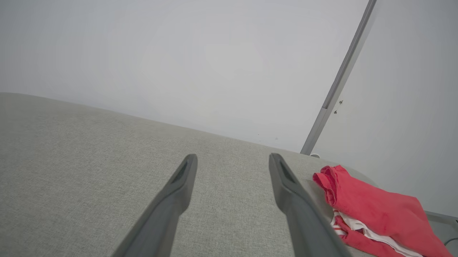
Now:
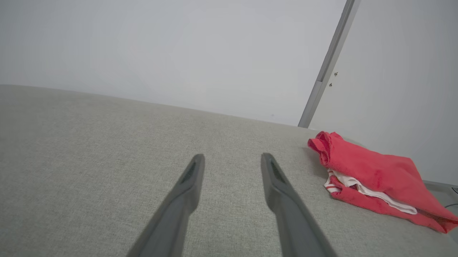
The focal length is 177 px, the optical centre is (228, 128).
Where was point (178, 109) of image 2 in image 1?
[182, 131]
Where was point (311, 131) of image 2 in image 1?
[316, 161]
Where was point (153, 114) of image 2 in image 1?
[157, 136]
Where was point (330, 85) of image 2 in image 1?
[334, 112]
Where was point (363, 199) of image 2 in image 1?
[369, 244]
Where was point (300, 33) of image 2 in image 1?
[306, 61]
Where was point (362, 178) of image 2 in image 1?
[368, 222]
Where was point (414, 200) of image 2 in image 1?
[420, 246]
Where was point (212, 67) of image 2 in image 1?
[218, 89]
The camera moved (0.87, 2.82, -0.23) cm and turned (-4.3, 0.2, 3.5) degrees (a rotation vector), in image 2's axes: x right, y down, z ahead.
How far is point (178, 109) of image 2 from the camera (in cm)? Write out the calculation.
In image 1: (182, 131)
Lens distortion: small
Corrected for the turn = (182, 131) rotated by (4.3, -0.2, -3.5) degrees = (181, 121)
Disparity in y = 121 - 109 = 12 px
Pixels from centre = 121 - 128 = -7 px
Depth = (focal length × move down - pixels from centre × move ahead) / disparity = (177 × 2.82 - (-7) × (-0.23)) / 12 = (499.14 - 1.61) / 12 = 497.53 / 12 = 41.5 cm
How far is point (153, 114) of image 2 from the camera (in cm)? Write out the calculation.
In image 1: (157, 136)
Lens distortion: small
Corrected for the turn = (157, 136) rotated by (4.3, -0.2, -3.5) degrees = (157, 127)
Disparity in y = 127 - 114 = 13 px
Pixels from centre = 127 - 128 = -1 px
Depth = (focal length × move down - pixels from centre × move ahead) / disparity = (177 × 2.82 - (-1) × (-0.23)) / 13 = (499.14 - 0.23) / 13 = 498.91 / 13 = 38.4 cm
